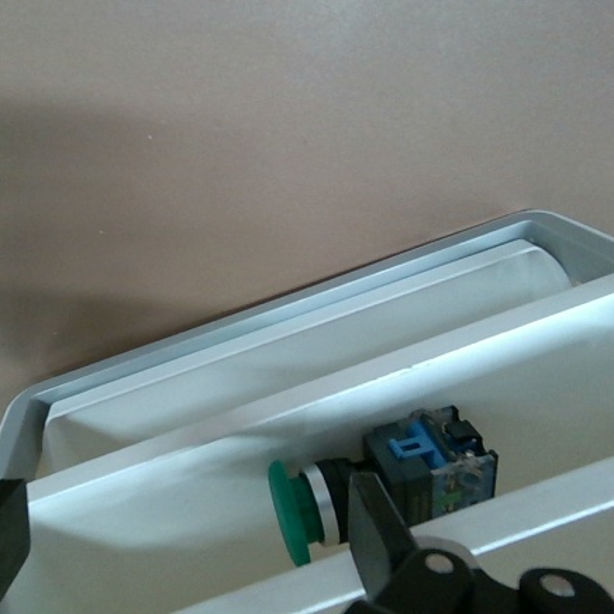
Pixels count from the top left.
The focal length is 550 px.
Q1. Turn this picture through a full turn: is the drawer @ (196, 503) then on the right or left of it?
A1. left

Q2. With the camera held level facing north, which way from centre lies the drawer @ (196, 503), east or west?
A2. west

